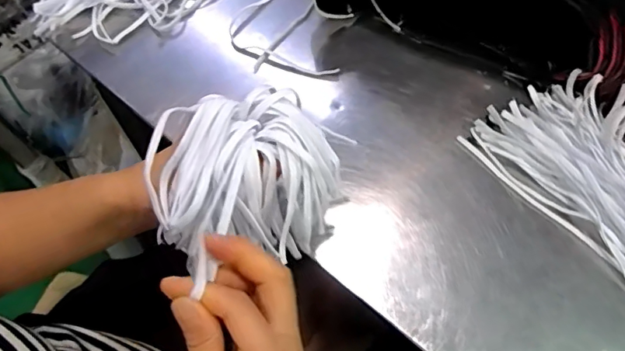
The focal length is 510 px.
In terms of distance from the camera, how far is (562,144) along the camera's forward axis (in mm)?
470

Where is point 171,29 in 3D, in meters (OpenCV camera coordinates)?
(-0.158, -0.164, 0.567)

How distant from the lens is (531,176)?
477 mm

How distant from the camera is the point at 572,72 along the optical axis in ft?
1.576

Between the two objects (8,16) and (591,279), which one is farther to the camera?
(8,16)

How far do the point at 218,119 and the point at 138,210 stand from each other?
9.2 centimetres

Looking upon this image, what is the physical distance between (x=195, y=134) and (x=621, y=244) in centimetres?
38.1

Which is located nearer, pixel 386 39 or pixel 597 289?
pixel 597 289

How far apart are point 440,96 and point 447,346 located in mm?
247

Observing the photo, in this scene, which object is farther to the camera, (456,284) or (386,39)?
(386,39)

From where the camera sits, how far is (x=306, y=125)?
1.175 feet

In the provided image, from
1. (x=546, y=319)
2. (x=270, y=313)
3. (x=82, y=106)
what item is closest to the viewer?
(x=270, y=313)

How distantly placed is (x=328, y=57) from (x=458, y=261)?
26.2 centimetres

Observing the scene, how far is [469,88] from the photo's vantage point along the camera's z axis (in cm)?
53.0

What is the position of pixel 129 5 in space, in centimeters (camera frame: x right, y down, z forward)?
(-20.6, -19.1, 56.9)

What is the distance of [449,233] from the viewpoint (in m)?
0.467

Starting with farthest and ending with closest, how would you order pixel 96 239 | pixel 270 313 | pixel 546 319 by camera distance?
pixel 546 319, pixel 96 239, pixel 270 313

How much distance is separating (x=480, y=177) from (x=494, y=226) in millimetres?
49

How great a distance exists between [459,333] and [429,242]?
0.082 meters

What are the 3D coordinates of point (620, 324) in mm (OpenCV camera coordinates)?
(259, 125, 424)

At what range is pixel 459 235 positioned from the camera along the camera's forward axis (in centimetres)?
46.7

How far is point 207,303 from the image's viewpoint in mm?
270

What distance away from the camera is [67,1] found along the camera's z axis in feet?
1.864
